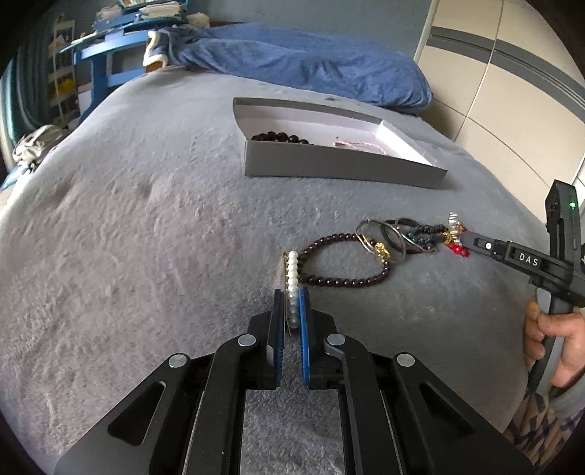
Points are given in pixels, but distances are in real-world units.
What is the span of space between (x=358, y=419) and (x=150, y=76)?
0.80 m

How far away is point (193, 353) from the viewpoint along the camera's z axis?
0.09 metres

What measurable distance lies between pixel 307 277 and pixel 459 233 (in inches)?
7.32

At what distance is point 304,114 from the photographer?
1.108ft

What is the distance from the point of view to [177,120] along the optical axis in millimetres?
278

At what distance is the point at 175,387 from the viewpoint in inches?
2.01

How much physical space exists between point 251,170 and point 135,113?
0.30 meters

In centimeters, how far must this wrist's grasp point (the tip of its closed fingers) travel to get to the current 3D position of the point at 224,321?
4.3

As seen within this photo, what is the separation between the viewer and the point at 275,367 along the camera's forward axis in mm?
71

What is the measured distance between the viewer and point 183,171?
0.19m

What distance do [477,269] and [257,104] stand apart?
1.225 ft

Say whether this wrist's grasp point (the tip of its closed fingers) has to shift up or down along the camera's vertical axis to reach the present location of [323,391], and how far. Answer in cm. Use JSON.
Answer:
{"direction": "down", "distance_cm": 3.6}

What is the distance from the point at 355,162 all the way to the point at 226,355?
211mm

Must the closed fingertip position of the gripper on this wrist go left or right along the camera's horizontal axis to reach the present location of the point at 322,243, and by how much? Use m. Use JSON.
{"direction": "right", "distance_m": 0.021}

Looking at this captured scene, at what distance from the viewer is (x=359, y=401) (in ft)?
0.16

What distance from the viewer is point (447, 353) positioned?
109 millimetres

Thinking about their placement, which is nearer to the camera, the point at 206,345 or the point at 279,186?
the point at 206,345

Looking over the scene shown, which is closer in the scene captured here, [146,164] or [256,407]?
[256,407]

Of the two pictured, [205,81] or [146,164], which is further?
[205,81]

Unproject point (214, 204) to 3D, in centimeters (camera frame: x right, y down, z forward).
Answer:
(-6.0, -2.9, 16.6)

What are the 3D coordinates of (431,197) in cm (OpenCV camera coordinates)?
(19.2, -6.2, 26.6)

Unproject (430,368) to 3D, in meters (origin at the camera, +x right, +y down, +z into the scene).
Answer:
(0.083, 0.076, 0.101)

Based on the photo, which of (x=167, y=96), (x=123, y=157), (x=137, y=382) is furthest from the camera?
(x=167, y=96)

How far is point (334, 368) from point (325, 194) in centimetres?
16.3

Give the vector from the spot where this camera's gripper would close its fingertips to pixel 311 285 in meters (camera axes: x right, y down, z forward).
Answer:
(0.011, -0.008, 0.005)

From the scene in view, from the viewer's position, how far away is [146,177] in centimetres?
17.4

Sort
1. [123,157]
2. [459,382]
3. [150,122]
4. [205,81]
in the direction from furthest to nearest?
[205,81] > [150,122] > [123,157] > [459,382]
